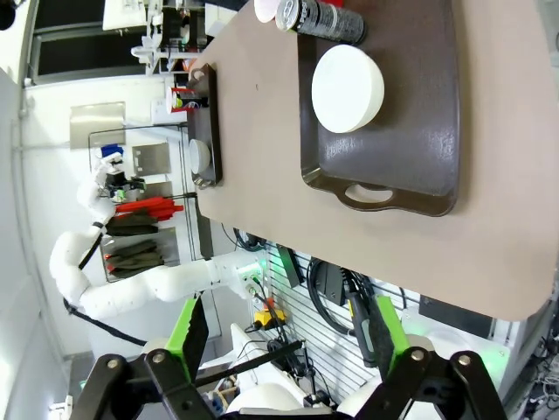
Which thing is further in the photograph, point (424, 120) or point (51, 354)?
point (51, 354)

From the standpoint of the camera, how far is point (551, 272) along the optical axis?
225 millimetres

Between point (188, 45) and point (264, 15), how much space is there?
295.3 cm

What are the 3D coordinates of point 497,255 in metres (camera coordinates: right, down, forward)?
(0.225, 0.041, 0.280)

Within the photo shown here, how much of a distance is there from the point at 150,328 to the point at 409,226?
4730 mm

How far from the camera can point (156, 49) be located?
8.771ft

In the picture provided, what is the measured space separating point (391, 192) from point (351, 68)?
0.166 m

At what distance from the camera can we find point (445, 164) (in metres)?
0.322

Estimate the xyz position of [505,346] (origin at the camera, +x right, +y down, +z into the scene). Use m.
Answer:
(0.346, 0.201, 0.381)

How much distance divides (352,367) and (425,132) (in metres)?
0.657

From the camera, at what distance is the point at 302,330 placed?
0.966 meters

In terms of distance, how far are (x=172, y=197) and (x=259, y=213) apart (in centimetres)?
398.9

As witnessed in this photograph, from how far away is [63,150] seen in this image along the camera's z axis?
363.9cm

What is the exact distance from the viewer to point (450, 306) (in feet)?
1.545

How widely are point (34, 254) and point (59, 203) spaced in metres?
0.879

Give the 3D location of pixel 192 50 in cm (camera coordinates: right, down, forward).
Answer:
(-94.3, -172.1, 288.1)

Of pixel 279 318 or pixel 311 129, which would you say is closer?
pixel 311 129

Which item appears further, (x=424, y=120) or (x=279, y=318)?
(x=279, y=318)

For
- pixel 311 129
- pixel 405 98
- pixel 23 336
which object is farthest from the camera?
pixel 23 336

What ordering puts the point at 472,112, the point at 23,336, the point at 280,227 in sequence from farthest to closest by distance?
the point at 23,336, the point at 280,227, the point at 472,112

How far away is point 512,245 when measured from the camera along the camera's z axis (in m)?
0.263

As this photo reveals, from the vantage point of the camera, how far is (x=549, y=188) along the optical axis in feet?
0.721

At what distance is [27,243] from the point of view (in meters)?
3.414
